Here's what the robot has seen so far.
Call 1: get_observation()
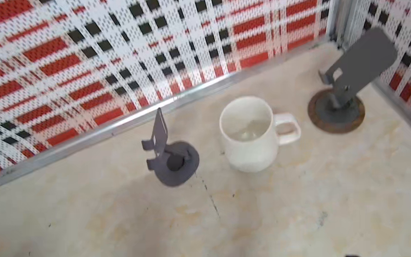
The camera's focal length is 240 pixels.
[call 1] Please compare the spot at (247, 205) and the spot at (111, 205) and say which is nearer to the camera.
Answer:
The spot at (247, 205).
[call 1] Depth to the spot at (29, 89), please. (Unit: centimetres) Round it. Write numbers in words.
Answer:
Forty-eight centimetres.
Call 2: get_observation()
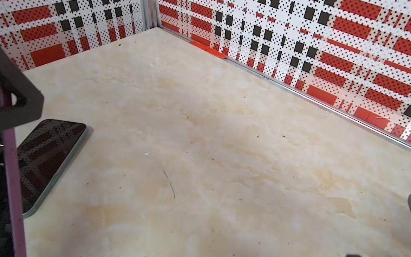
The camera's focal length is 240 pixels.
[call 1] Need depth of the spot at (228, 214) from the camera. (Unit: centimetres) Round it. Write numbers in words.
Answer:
Thirty-seven centimetres.
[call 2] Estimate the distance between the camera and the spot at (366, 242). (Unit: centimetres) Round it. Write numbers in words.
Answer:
Twenty-eight centimetres.
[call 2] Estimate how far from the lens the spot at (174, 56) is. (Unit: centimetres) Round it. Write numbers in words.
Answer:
Fifty-nine centimetres.
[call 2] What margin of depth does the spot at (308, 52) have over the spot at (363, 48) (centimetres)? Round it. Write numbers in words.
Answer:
Seven centimetres.
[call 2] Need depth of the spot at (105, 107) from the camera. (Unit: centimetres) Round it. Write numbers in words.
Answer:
Forty-four centimetres.
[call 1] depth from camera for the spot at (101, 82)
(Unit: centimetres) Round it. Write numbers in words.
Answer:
Fifty-two centimetres.
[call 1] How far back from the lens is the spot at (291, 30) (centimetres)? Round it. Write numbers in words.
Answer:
Fifty-two centimetres.
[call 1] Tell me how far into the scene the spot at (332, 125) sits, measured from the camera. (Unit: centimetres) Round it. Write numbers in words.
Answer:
Thirty-nine centimetres.
